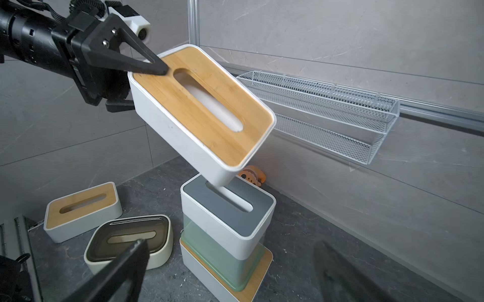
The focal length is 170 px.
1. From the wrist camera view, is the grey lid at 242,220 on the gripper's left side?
no
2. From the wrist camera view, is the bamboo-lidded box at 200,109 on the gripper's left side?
yes
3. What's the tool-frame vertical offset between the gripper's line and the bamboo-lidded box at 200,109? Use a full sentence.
From the hand camera's perspective, the bamboo-lidded box at 200,109 is offset from the gripper centerline by 3.9cm up.
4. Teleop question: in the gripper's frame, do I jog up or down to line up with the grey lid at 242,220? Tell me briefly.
Go down.
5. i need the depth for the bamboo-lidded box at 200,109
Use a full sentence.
The bamboo-lidded box at 200,109 appears at a camera distance of 20.5cm.
